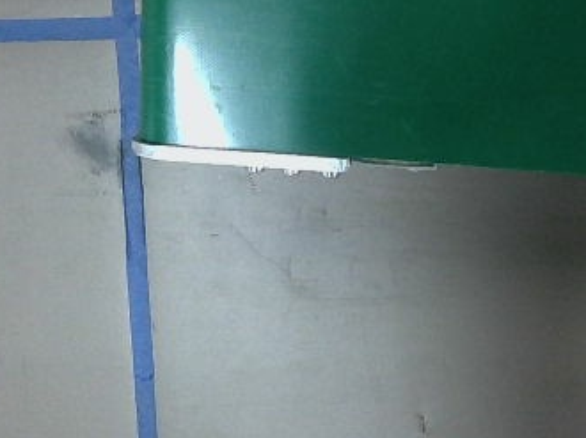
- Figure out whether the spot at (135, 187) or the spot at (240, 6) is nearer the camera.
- It looks like the spot at (240, 6) is nearer.
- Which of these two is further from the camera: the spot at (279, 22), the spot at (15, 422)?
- The more distant is the spot at (15, 422).
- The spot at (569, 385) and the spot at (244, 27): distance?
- Around 239 mm, point to point.
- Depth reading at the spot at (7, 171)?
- Estimated at 390 mm.
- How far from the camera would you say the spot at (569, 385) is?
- 401 mm.
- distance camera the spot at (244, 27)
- 290 mm.
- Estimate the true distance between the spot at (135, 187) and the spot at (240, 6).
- Around 128 mm.
